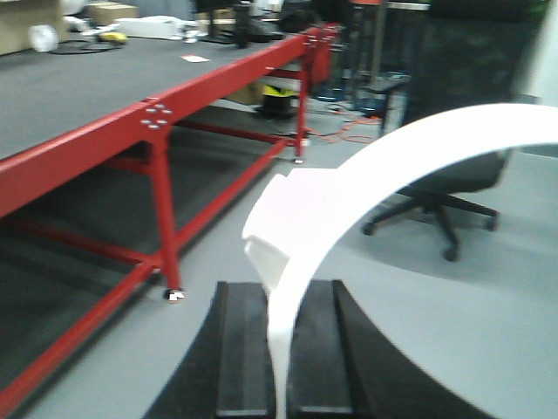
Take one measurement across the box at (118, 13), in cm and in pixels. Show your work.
Actual size ~ 27.7 cm
Edges: (87, 13), (138, 13)
Size in the image = 138 - 87 = 51 px
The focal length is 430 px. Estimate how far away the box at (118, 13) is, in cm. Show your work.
Depth = focal length * actual size / size in the image = 430 * 27.7 / 51 = 233.5 cm
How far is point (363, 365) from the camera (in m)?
0.077
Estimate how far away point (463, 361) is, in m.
1.423
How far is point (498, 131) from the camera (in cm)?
9.3
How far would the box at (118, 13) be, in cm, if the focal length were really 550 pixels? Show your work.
Depth = focal length * actual size / size in the image = 550 * 27.7 / 51 = 298.7 cm
